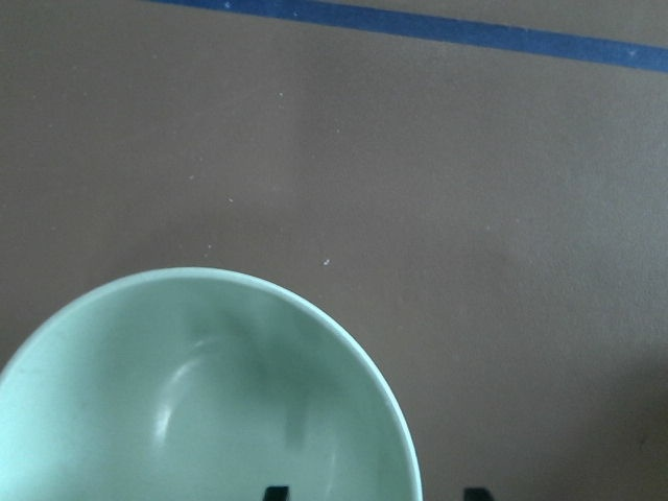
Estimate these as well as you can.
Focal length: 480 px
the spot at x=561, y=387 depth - 18.5cm.
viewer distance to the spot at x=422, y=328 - 19.1cm.
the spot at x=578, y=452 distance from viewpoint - 18.3cm.
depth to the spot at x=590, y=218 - 18.9cm.
